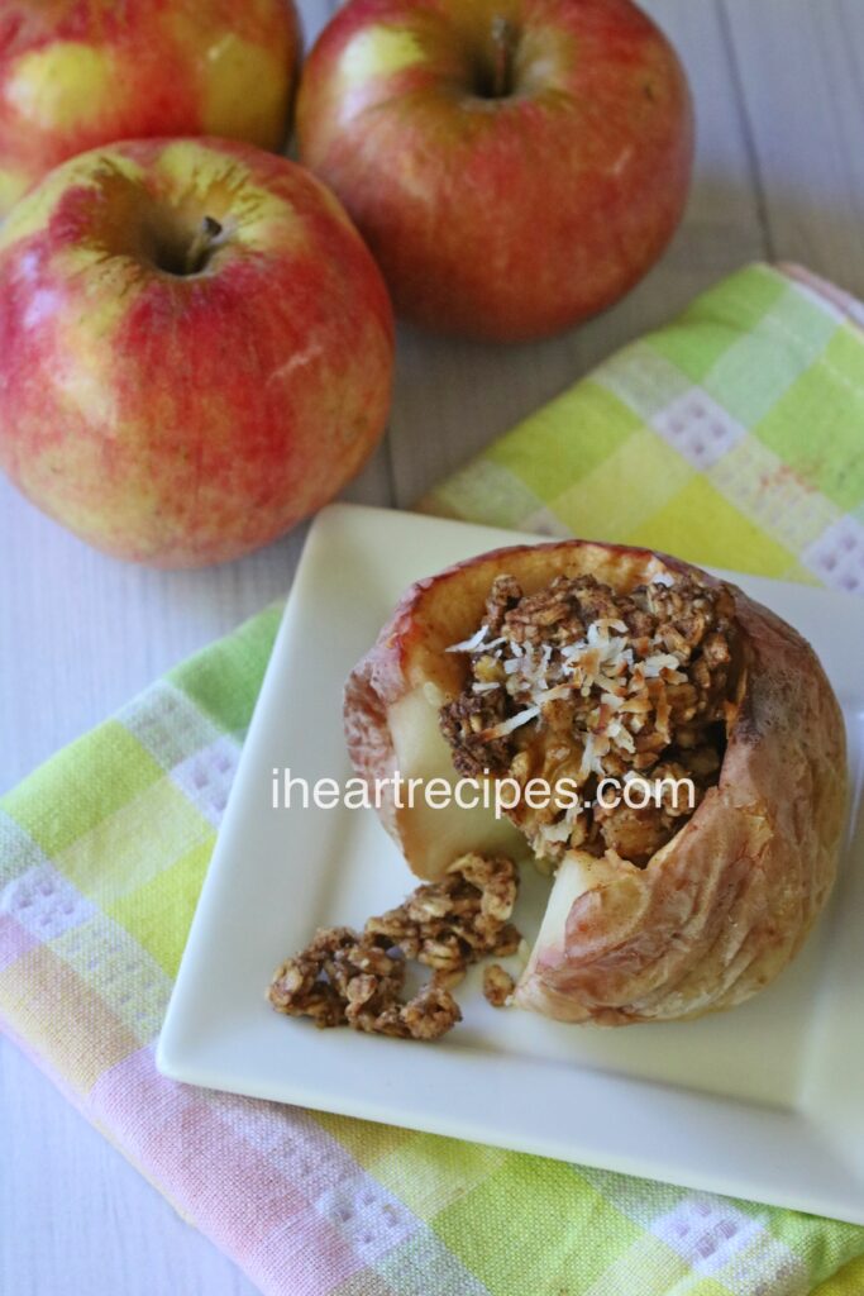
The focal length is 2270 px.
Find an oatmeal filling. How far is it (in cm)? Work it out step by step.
Pixel: (598, 705)
Edges: (464, 775), (731, 606)
Size in the image = sqrt((731 - 464)**2 + (775 - 606)**2) = 316 px
Actual size ~ 4.5 cm
Distance = focal length * actual size / size in the image = 2270 * 4.5 / 316 = 32.3 cm
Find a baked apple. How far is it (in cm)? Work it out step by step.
Pixel: (616, 766)
Edges: (419, 584), (800, 940)
Size in the image = sqrt((800 - 419)**2 + (940 - 584)**2) = 521 px
Actual size ~ 7.4 cm
Distance = focal length * actual size / size in the image = 2270 * 7.4 / 521 = 32.2 cm
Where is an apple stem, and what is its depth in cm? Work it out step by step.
Pixel: (502, 56)
Edges: (501, 98), (502, 17)
Size in the image = sqrt((502 - 501)**2 + (98 - 17)**2) = 81 px
Actual size ~ 1.4 cm
Distance = focal length * actual size / size in the image = 2270 * 1.4 / 81 = 39.2 cm
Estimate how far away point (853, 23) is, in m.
0.472
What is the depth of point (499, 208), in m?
0.381
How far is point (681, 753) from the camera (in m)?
0.323
